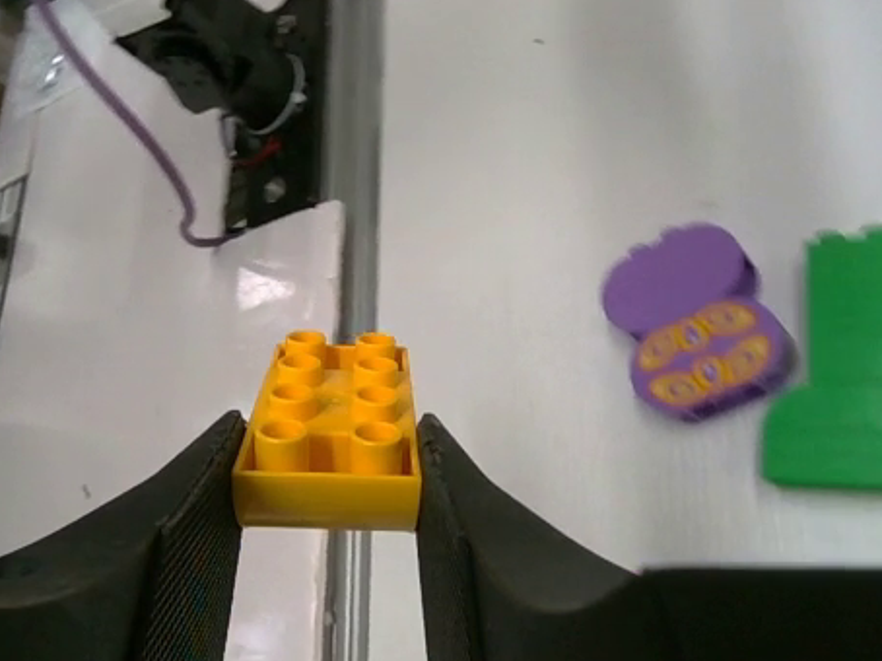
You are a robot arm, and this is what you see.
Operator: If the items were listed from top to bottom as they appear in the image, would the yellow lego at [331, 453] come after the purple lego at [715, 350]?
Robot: yes
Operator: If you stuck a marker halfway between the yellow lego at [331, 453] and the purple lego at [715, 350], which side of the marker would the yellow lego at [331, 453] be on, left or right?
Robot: left
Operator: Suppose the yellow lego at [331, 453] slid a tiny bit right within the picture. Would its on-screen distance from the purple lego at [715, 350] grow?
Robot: no
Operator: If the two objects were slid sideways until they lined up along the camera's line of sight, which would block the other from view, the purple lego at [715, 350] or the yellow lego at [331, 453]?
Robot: the yellow lego
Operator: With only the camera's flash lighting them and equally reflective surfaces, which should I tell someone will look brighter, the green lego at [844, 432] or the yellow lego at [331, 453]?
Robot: the yellow lego
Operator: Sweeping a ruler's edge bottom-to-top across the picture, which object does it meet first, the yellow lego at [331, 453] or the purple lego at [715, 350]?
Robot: the yellow lego
